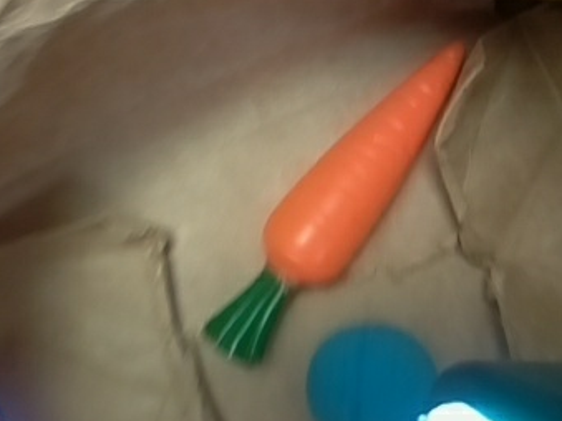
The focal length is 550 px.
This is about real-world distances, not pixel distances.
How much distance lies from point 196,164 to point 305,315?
2.61 inches

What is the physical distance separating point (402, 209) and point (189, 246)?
0.08 metres

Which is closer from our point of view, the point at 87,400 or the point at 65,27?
the point at 65,27

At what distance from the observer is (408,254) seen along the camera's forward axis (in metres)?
0.20

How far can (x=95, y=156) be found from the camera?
18.9 cm

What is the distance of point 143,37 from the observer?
0.561ft

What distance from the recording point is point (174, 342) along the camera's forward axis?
18.9 cm

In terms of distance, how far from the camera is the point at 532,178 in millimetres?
198

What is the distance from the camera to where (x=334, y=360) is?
0.590ft

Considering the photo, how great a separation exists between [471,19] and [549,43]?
27mm

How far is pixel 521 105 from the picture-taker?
0.642 feet

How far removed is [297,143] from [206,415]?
0.10 m

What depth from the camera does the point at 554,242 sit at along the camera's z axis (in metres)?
0.20

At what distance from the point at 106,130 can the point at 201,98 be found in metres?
0.04

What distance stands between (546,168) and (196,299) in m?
0.13

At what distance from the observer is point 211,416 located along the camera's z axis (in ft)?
0.62

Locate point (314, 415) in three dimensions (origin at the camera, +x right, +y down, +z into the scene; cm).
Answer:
(1.1, 6.7, 17.9)

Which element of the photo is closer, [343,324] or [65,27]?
[65,27]

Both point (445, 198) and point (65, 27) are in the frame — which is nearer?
point (65, 27)

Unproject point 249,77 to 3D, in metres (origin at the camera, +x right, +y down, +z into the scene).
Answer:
(-0.011, -0.047, 0.195)

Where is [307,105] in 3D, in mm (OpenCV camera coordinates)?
(10, -38, 200)
